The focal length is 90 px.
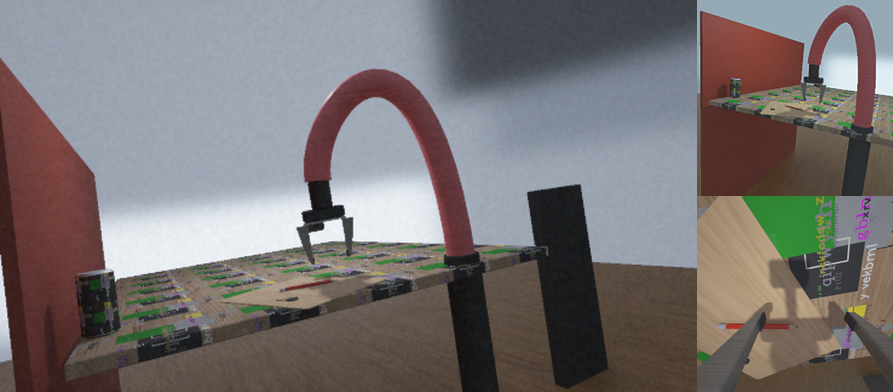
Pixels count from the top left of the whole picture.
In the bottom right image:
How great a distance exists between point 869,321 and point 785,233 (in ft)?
0.701

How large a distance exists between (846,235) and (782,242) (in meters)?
0.079

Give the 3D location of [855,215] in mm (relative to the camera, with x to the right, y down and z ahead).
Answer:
(69, -89, 100)

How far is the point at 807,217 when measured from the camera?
99 mm

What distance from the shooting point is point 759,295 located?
0.454ft

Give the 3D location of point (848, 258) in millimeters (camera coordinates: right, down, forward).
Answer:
(72, -49, 120)

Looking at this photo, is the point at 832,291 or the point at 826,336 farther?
the point at 826,336

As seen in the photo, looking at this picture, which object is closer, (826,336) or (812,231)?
(812,231)

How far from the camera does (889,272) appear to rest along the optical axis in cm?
13.1

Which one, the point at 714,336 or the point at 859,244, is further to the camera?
the point at 714,336

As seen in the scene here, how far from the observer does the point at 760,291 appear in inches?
5.33

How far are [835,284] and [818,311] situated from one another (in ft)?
0.180

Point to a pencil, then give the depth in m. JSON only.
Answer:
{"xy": [765, 327], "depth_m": 0.157}

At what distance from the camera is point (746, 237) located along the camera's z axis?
0.342 ft

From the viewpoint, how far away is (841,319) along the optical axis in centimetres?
16.9

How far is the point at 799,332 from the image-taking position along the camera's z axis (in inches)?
7.04

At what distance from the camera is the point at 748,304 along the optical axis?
5.71 inches

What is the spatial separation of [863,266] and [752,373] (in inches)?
14.11
